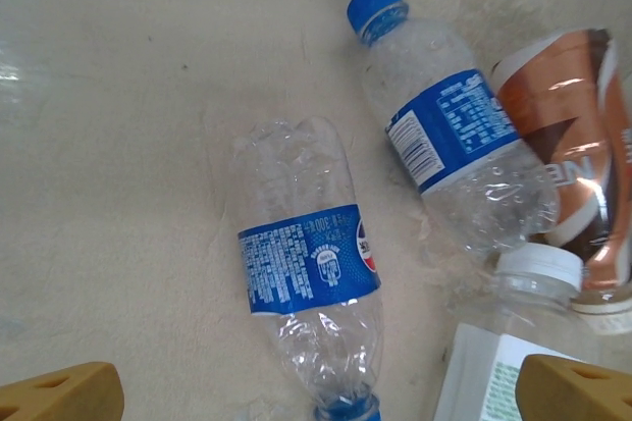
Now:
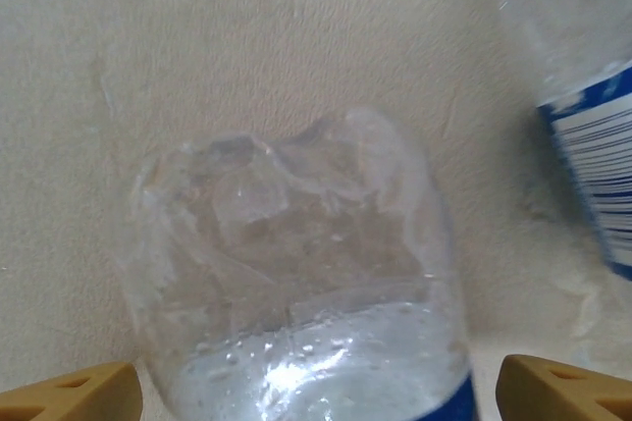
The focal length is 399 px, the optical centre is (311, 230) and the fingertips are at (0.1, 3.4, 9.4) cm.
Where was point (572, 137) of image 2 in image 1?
[394, 136]
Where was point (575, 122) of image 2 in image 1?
[393, 130]
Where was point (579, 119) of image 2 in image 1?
[394, 128]
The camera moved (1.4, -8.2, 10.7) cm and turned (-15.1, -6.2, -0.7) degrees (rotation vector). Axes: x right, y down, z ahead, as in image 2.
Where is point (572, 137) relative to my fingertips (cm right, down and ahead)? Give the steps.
Match in image 1: (394, 136)
Lens distortion: small
Without the rotation = (394, 136) rotated by (15.1, 6.2, 0.7) degrees = (454, 11)
Disparity in y = 11 - 137 = -126 px
Pixels from centre = 11 - 230 = -219 px
Depth = (focal length × move down - pixels from centre × move ahead) / disparity = (399 × (-8.2) - (-219) × 10.7) / (-126) = (-3271.8 - (-2343.3)) / (-126) = -928.5 / (-126) = 7.4 cm
Right of the camera = (x - centre x) × depth / focal length = (572 - 311) × 7.4 / 399 = 4.8 cm
Down from the camera = (y - centre y) × depth / focal length = (137 - 230) × 7.4 / 399 = -1.7 cm
From the fingertips = (right, down, depth) - fingertips = (4.8, -1.7, 7.4) - (0.1, 3.4, 9.4) = (4.7, -5.1, -2.0) cm
Would closing now pinch that exact spot? no
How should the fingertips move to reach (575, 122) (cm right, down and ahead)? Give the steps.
Match in image 1: (393, 130)
Lens distortion: small
Without the rotation = (393, 130) rotated by (15.1, 6.2, 0.7) degrees = (454, 3)
Disparity in x = 454 - 575 = -121 px
Pixels from centre = 454 - 311 = 143 px
Depth = (focal length × move right - pixels from centre × move ahead) / disparity = (399 × 1.4 - 143 × 10.7) / (-121) = (558.6 - 1530.1) / (-121) = -971.5 / (-121) = 8.0 cm
Right of the camera = (x - centre x) × depth / focal length = (575 - 311) × 8.0 / 399 = 5.3 cm
Down from the camera = (y - centre y) × depth / focal length = (122 - 230) × 8.0 / 399 = -2.2 cm
From the fingertips = (right, down, depth) - fingertips = (5.3, -2.2, 8.0) - (0.1, 3.4, 9.4) = (5.2, -5.6, -1.4) cm
Would closing now pinch that exact spot? no
